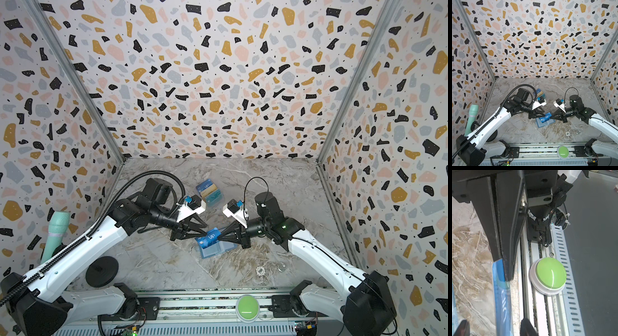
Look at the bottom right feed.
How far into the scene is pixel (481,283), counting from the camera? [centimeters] 35.7 cm.
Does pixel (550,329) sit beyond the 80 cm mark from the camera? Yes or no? No.
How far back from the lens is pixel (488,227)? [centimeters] 12.7 cm.
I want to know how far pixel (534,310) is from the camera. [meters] 0.393 m.
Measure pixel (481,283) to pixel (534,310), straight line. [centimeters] 13.2 cm.
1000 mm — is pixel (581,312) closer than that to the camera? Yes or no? Yes.
